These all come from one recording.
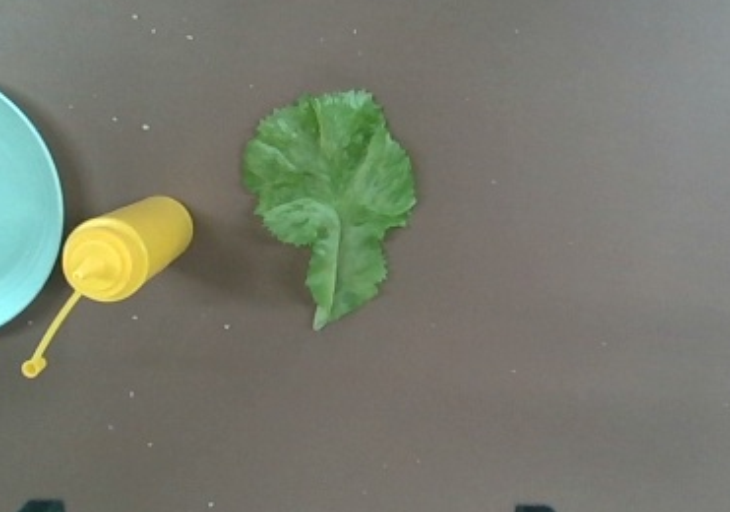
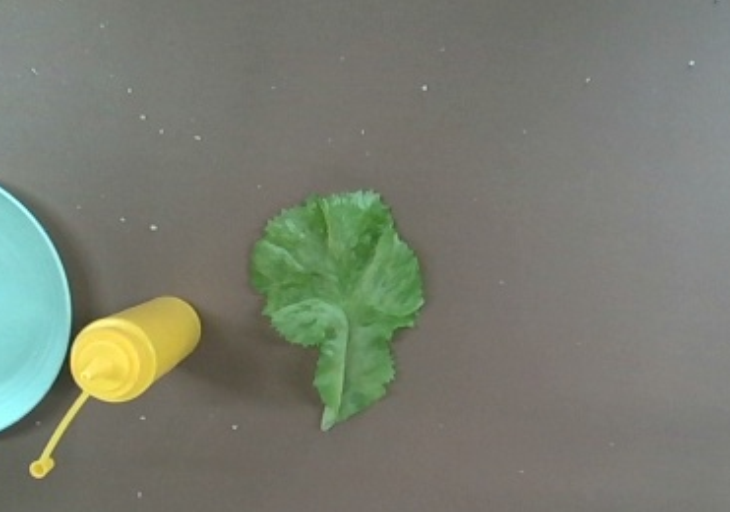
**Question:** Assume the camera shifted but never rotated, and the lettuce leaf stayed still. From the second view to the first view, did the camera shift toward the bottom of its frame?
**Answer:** yes

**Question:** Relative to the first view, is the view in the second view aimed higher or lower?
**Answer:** higher

